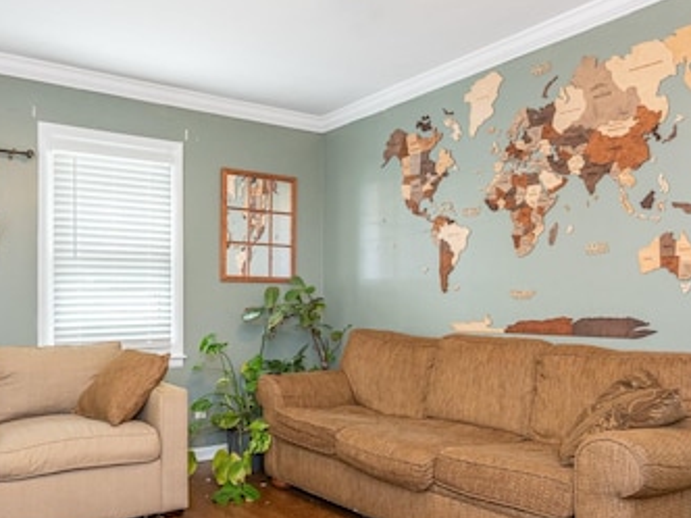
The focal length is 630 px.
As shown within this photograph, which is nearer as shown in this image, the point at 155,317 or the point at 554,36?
the point at 554,36

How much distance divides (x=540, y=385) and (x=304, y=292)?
7.15 feet

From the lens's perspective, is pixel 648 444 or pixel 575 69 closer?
pixel 648 444

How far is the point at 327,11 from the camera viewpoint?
3404mm

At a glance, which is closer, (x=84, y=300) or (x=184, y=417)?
(x=184, y=417)

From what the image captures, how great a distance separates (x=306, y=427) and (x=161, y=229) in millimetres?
1835

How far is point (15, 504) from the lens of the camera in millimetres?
2771

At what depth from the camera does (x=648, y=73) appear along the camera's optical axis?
3.24 m

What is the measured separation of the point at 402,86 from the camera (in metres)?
4.52

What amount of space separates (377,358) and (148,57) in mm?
2314

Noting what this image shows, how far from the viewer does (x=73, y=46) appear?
12.3ft

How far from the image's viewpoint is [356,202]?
4946 millimetres

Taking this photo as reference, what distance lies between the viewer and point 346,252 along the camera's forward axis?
500cm

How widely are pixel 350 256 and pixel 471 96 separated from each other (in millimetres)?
1484

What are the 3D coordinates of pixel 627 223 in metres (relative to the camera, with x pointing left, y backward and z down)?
(-1.37, -3.25, -0.15)

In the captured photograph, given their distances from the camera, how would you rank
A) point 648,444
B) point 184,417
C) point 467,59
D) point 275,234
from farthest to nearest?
point 275,234, point 467,59, point 184,417, point 648,444

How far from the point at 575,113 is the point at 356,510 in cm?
237

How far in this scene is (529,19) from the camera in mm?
3607

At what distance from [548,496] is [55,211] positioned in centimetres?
334

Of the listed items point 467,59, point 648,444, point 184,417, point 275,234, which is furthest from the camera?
point 275,234

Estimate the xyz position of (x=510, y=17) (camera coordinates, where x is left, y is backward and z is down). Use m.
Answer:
(-0.85, -3.57, -1.23)

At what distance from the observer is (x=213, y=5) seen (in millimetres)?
3309

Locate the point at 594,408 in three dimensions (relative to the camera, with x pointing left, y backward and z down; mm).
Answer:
(-1001, -2573, 617)
